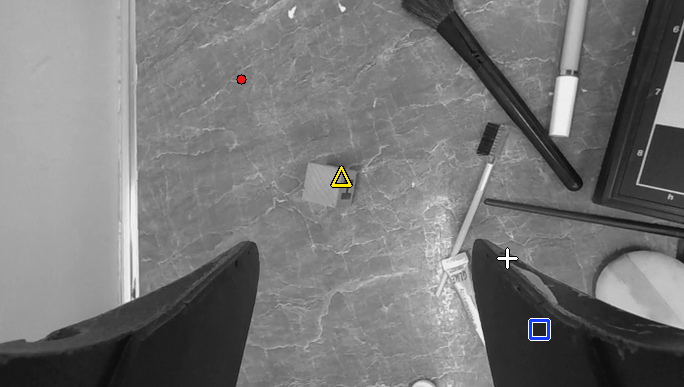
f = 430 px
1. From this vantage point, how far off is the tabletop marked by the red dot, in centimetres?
39.1
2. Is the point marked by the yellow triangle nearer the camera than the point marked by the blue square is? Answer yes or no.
No
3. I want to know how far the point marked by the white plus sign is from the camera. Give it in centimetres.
11.7
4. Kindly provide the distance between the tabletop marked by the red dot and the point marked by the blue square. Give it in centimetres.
35.8
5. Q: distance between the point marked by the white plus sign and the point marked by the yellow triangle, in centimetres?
20.8
